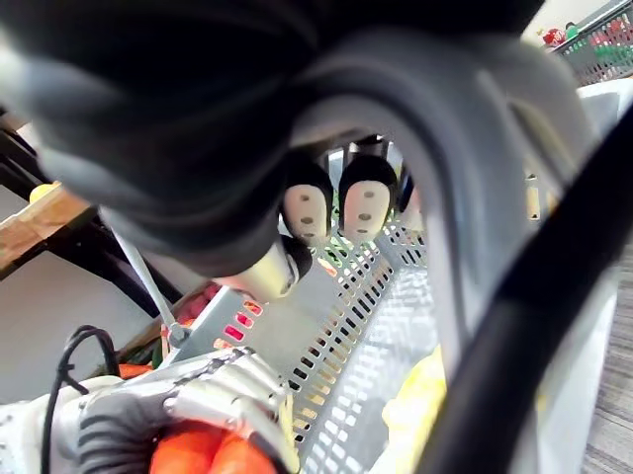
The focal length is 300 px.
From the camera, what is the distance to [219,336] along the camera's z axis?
27.8cm

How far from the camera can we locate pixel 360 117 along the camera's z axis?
6.1cm

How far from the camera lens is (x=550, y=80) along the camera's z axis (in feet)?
0.197

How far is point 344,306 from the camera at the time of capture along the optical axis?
37.4 cm

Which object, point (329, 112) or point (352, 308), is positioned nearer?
point (329, 112)

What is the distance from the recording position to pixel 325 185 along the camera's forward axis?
9.2cm

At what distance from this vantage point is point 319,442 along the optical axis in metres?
0.325

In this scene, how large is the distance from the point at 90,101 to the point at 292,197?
55mm

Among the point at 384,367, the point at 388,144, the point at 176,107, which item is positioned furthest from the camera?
the point at 384,367

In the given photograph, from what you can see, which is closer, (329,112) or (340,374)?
(329,112)

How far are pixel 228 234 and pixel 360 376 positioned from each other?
32.3 cm

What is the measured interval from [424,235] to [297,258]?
2.29 inches

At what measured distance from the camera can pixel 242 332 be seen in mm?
294

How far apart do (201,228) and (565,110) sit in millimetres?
87

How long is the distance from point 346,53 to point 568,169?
0.230 feet

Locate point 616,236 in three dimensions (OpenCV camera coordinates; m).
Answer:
(0.056, -0.002, 0.053)

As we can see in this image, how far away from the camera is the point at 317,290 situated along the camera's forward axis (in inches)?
13.85

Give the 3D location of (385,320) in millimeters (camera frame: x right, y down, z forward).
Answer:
(98, 92, 384)

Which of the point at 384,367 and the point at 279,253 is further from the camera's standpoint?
the point at 384,367

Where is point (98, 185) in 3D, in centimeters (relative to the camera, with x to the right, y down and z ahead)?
(-4.2, -1.3, 6.0)

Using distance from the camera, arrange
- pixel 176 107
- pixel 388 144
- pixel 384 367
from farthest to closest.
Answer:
pixel 384 367
pixel 388 144
pixel 176 107

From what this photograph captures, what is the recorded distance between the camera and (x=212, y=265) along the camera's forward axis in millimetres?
85
